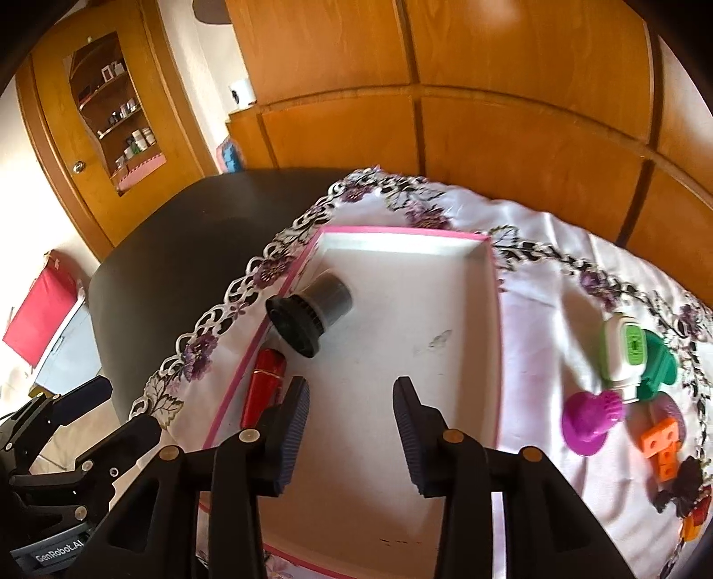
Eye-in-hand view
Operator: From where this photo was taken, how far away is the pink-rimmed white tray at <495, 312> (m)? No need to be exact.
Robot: around 0.20 m
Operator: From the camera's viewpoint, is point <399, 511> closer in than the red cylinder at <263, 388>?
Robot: yep
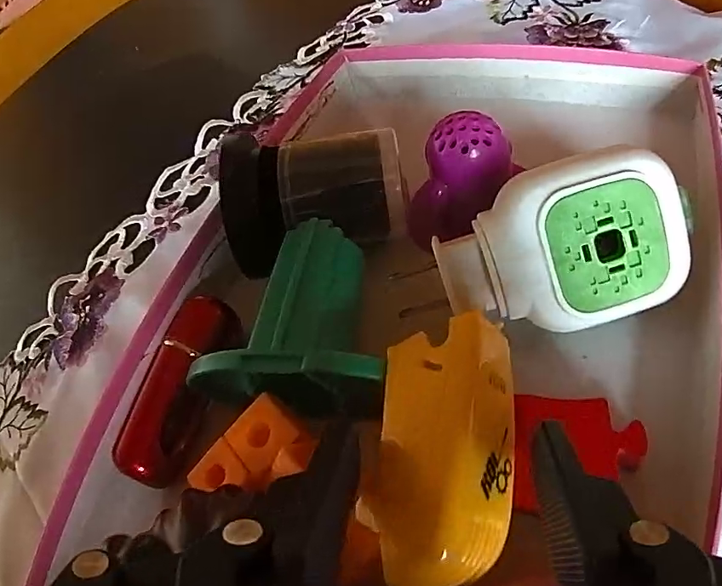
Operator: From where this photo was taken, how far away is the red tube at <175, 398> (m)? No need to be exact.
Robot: around 0.17 m
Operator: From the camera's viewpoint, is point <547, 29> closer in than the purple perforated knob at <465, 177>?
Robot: nope
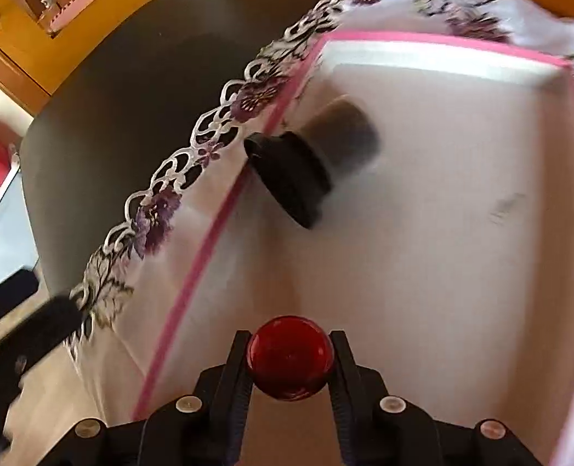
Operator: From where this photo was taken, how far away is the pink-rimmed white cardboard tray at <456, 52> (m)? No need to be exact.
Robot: around 0.19 m
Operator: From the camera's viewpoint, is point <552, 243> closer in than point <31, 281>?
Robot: yep
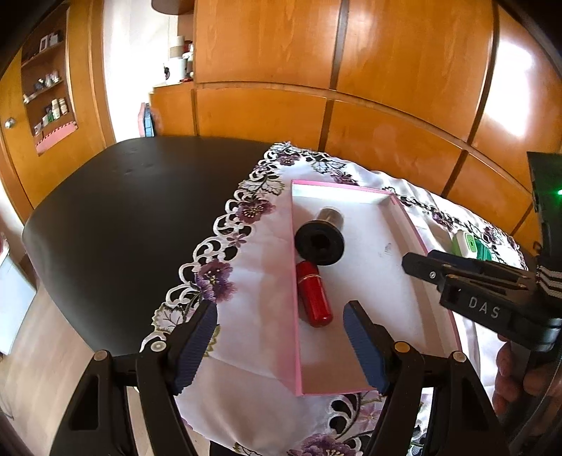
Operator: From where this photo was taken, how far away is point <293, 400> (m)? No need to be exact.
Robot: around 0.16 m
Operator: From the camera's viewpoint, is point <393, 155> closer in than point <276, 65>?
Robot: nope
